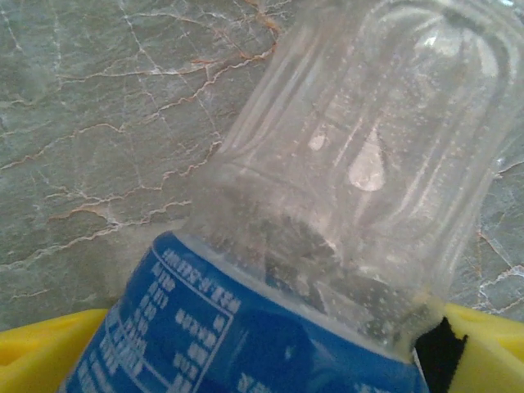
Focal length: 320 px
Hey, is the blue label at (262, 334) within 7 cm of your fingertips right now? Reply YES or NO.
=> YES
